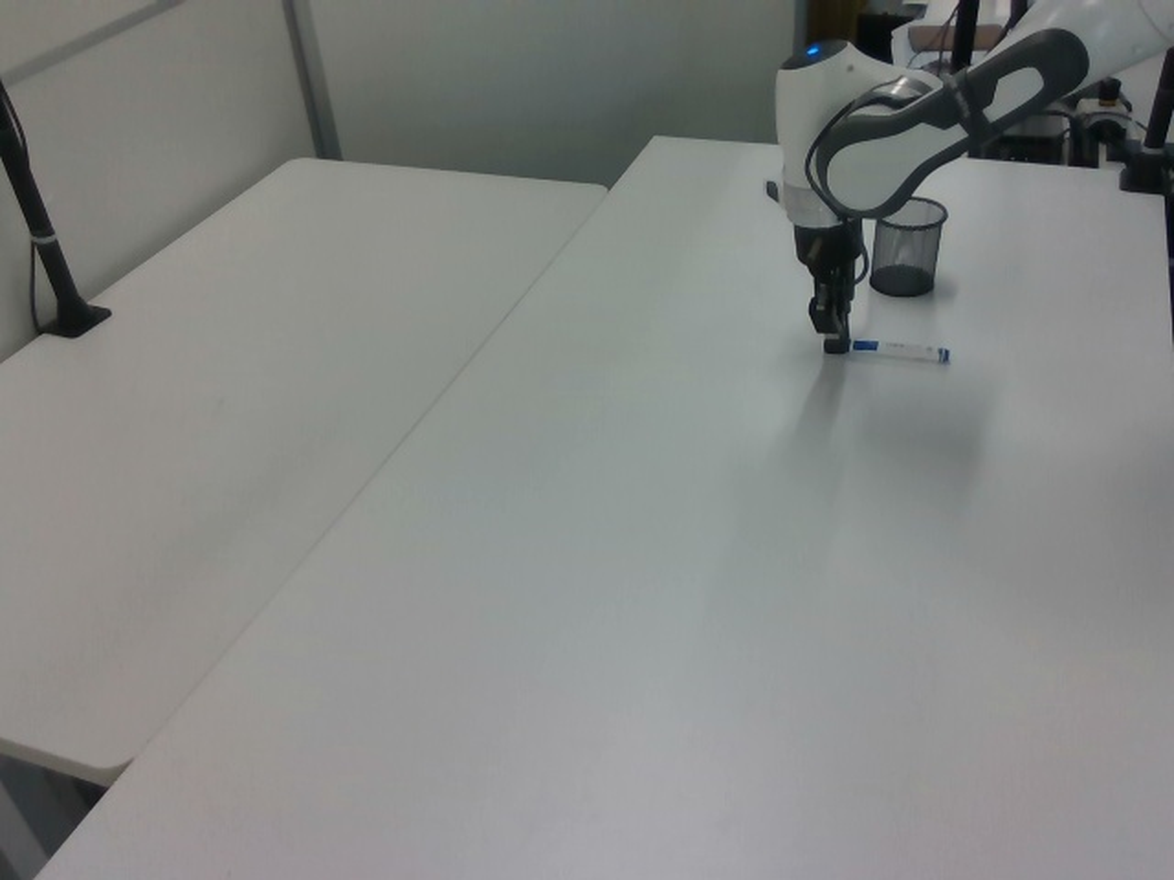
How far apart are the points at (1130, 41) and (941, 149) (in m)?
0.17
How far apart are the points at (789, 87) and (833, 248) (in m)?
0.19
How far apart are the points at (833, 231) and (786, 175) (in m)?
0.08
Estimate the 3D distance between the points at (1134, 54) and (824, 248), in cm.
37.1
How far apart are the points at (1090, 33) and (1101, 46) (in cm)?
1.5
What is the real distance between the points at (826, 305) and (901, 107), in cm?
24.7
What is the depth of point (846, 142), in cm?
104.8
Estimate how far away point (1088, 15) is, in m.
0.93
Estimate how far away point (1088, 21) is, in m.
0.93
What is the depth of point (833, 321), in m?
1.26
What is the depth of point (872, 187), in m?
1.05
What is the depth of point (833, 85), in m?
1.12
